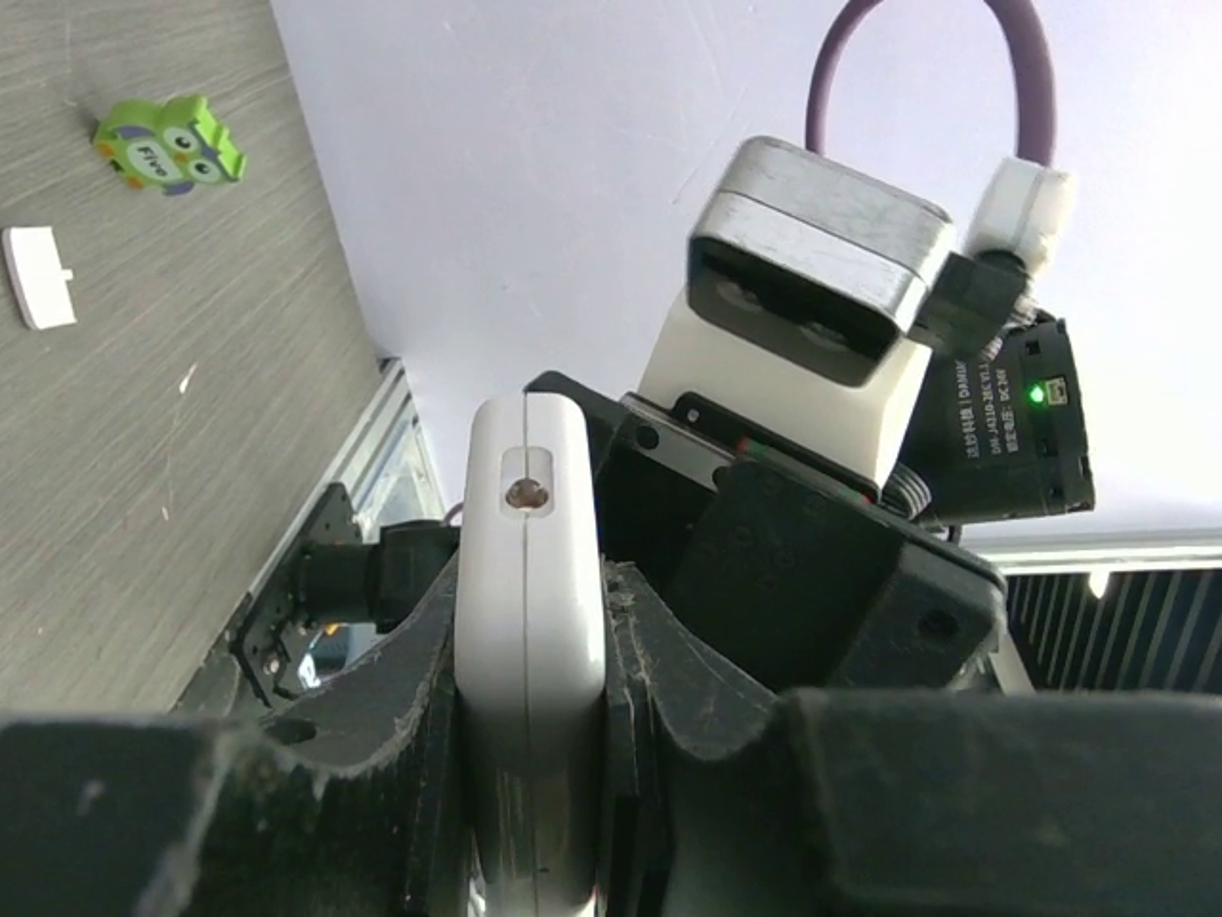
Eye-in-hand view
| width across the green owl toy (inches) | 3.0 |
